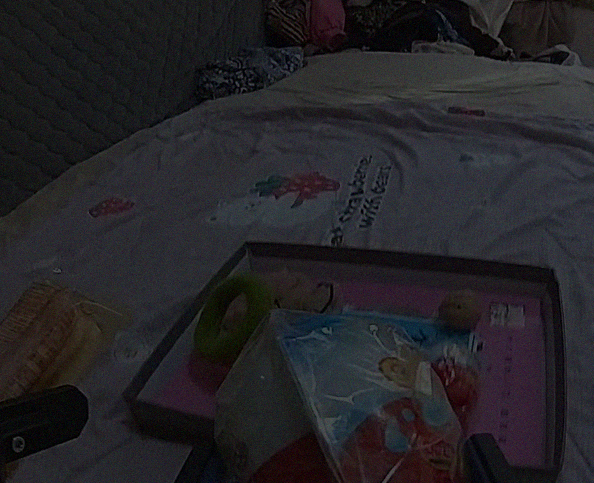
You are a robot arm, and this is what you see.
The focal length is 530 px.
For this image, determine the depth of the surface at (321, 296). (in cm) 41.8 cm, roughly.
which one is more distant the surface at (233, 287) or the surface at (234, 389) My answer is the surface at (233, 287).
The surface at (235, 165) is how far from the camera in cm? Somewhere near 79.7 cm.
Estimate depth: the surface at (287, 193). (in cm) About 68.6 cm.
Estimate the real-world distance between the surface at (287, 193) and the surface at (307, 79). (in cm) 81.7 cm or so.
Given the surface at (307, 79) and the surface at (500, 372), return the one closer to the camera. The surface at (500, 372) is closer.
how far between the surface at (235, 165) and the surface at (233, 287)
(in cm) Close to 41.6 cm.
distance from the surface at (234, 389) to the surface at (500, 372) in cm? That's roughly 31.0 cm.
